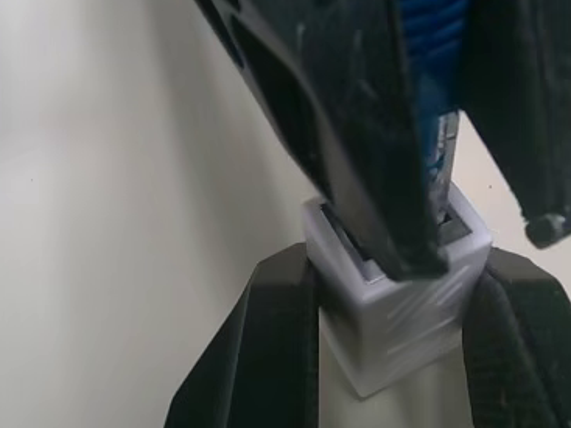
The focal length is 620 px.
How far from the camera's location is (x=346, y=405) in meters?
0.095

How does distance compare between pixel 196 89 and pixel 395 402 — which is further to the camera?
pixel 196 89

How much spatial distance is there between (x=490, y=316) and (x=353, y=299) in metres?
0.018

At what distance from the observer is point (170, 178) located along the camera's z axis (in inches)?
4.73

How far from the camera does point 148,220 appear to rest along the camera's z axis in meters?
0.116

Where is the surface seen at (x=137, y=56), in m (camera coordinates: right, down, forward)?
(-0.032, -0.034, 0.135)

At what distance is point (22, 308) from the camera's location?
11.1 cm

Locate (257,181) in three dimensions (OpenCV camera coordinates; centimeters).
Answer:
(-0.5, -0.6, 11.8)

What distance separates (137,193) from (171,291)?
2.2 cm

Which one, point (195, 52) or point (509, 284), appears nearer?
point (509, 284)

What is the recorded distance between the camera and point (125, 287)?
11.1 centimetres

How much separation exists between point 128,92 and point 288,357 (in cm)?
8.3

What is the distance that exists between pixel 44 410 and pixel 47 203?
38mm

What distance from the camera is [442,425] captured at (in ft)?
0.303

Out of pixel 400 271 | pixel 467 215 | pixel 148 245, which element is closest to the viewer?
pixel 400 271

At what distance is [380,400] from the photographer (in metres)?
0.095

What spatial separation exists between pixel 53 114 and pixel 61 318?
0.045 metres

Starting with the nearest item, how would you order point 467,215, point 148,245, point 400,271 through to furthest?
point 400,271, point 467,215, point 148,245

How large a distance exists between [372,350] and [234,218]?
42 millimetres

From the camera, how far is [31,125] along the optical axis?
129mm

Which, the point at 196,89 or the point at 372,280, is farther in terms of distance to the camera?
the point at 196,89

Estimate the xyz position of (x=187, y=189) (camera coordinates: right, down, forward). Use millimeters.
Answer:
(-18, -5, 119)

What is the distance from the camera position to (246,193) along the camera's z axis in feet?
0.385
